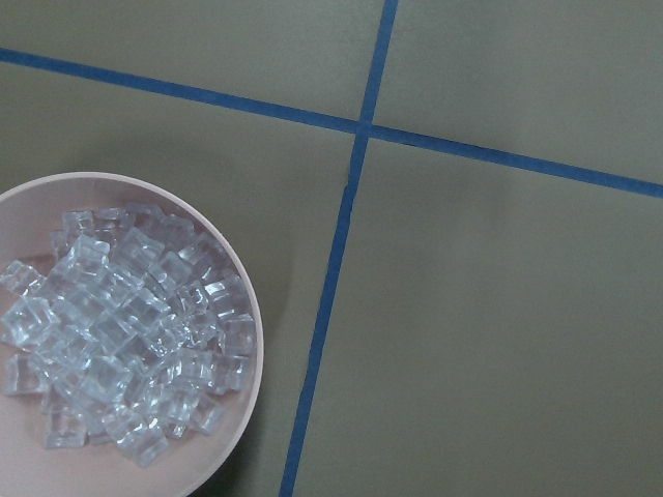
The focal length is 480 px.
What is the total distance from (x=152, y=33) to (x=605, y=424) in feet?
1.508

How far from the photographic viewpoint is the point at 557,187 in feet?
1.204

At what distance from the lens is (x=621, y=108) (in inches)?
14.45

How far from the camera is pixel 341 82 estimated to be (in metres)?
0.367

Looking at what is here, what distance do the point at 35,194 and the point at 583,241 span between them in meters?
0.378

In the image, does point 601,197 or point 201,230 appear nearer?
point 201,230

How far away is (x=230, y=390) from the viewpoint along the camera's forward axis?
317 mm

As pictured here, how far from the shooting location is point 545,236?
0.367m

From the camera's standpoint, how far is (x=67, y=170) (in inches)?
14.48

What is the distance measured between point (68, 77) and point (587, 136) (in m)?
0.401

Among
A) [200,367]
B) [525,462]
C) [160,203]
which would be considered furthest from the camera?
[525,462]

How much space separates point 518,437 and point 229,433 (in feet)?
0.723

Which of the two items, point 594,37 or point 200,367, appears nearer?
point 200,367

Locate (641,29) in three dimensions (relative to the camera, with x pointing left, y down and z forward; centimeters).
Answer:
(-23.8, -16.8, 36.7)

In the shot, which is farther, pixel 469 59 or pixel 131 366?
pixel 469 59

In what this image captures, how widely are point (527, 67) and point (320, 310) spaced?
245 millimetres

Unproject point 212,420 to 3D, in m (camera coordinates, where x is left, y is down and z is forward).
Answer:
(0.079, 0.115, 0.317)

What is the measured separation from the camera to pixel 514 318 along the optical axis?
0.367 m

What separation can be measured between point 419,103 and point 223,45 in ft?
0.514

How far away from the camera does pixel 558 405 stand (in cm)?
36.7

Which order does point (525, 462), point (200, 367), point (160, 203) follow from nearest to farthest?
point (160, 203) → point (200, 367) → point (525, 462)

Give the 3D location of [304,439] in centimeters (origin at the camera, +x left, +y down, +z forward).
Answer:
(2.2, 14.8, 36.7)

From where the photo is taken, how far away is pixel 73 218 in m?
0.314
